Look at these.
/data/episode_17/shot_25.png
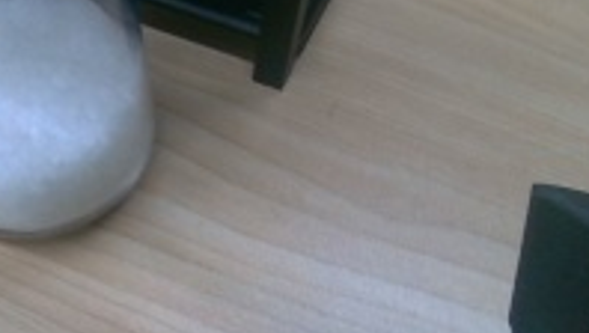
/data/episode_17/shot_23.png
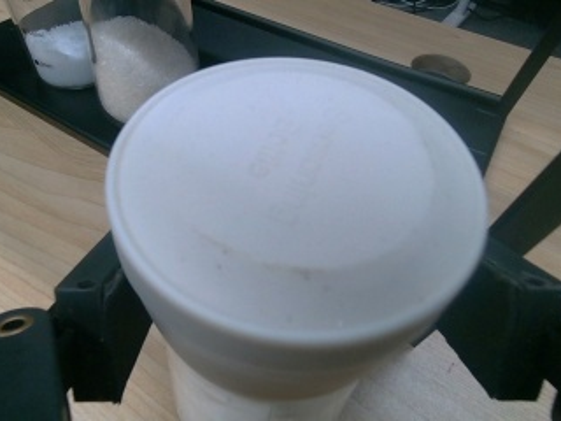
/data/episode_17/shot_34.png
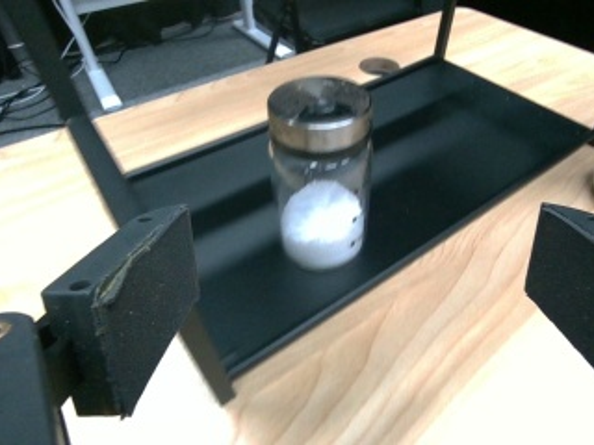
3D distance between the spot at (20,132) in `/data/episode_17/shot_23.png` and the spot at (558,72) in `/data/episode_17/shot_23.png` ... 44.7cm
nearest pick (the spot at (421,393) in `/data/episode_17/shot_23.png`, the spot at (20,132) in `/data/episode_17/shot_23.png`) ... the spot at (421,393) in `/data/episode_17/shot_23.png`
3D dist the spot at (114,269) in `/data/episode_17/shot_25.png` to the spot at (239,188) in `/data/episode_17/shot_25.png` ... 4.6cm
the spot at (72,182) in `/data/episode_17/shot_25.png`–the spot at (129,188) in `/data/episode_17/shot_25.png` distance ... 2.5cm
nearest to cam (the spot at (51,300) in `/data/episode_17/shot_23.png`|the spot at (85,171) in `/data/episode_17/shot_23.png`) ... the spot at (51,300) in `/data/episode_17/shot_23.png`
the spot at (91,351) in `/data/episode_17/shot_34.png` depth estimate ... 7.0cm
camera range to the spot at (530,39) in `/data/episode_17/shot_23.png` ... 193.1cm
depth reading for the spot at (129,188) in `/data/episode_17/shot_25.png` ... 18.9cm
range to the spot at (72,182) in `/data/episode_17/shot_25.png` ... 16.6cm
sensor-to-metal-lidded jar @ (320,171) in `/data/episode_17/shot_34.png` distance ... 21.3cm
